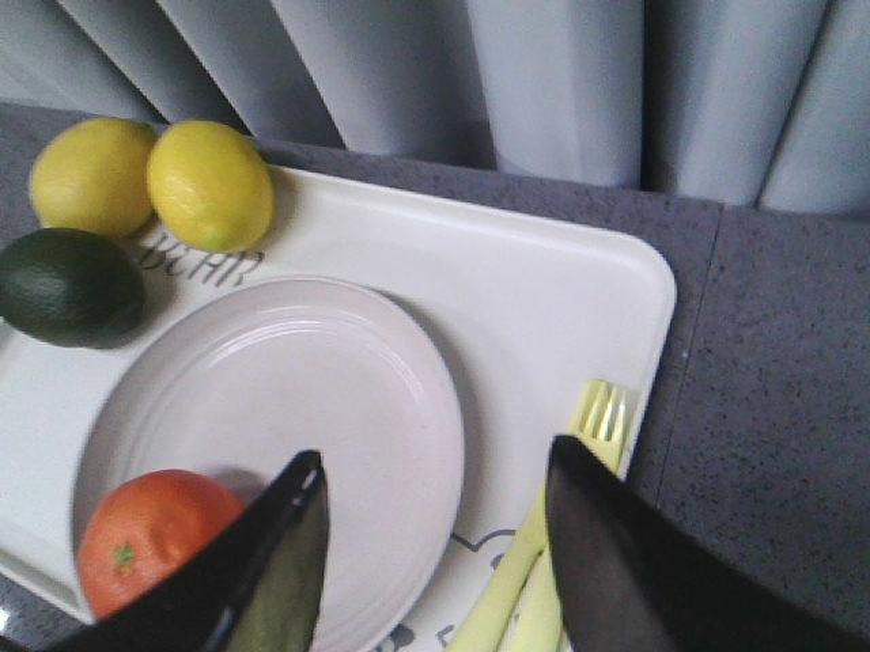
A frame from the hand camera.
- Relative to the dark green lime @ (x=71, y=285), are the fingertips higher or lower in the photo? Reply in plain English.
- The fingertips are lower in the photo.
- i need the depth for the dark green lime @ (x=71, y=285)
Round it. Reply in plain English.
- 14 in.
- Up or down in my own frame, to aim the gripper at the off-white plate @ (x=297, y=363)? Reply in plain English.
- For pointing at the off-white plate @ (x=297, y=363), the required vertical shift in gripper coordinates is down.
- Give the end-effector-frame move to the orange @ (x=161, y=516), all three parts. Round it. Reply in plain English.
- Approximately 4 in to the left, 4 in down and 5 in forward.
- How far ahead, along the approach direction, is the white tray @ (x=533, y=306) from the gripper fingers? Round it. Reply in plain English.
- 9 in forward.
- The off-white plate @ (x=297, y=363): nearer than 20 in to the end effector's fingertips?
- Yes.
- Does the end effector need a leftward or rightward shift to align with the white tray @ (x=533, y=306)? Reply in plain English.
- That's right.
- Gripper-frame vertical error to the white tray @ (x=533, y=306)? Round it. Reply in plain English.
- The gripper's vertical error to the white tray @ (x=533, y=306), expressed in its own frame, is 2 in down.
